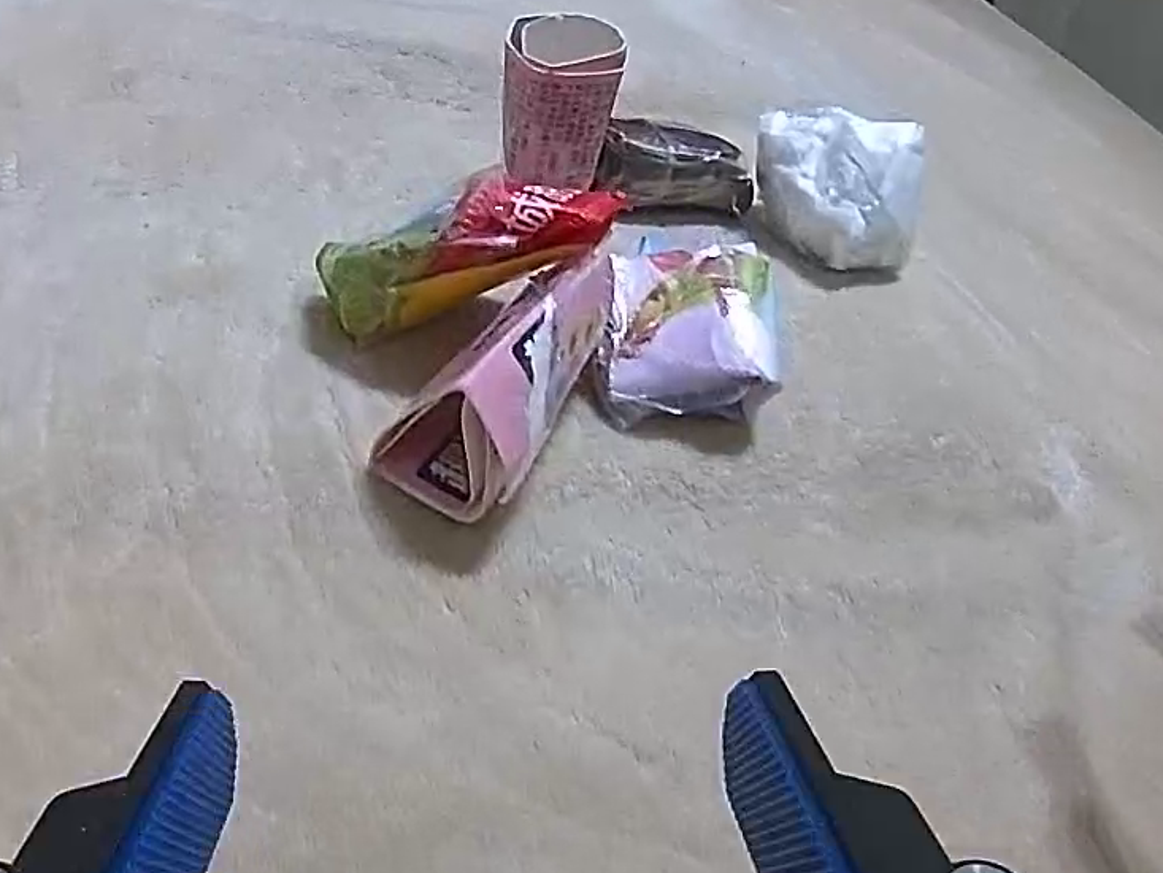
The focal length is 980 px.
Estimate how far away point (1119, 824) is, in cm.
20.1
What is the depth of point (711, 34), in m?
0.439
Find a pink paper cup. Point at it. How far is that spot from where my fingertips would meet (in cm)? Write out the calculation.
Where the fingertips would meet: pixel (484, 714), depth ≈ 13.1 cm
Pink paper cup: pixel (562, 97), depth ≈ 24.9 cm
Ahead = object depth - fingertip depth = 24.9 - 13.1 = 11.8 cm
Right of the fingertips ≈ 2.0 cm
Down from the fingertips ≈ -13.1 cm
Distance = √(ahead² + right² + down²) = √(11.8² + 2.0² + (-13.1)²) = 17.7 cm
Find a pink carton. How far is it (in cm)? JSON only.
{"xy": [483, 413], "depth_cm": 18.5}
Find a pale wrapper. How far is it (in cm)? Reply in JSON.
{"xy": [686, 345], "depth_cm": 23.1}
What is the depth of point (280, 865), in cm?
15.0
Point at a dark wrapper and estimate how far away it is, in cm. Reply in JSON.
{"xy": [678, 165], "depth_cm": 29.3}
